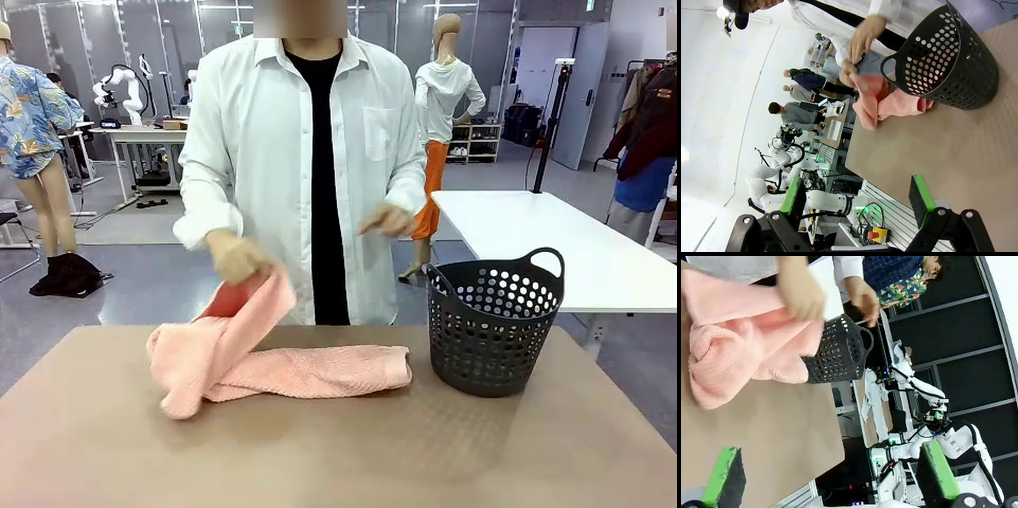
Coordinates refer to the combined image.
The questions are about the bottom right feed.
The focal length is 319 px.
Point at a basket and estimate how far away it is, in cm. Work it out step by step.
Pixel: (837, 351)
Edges: (832, 319), (837, 381)
Apparent size = √((837 − 832)² + (381 − 319)²) = 62 px
Real size ≈ 21.3 cm
Distance from the camera = focal length × real size / apparent size = 319 × 21.3 / 62 = 109.6 cm
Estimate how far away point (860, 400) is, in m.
2.194
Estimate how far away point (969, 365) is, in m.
3.494
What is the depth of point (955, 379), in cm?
354.0
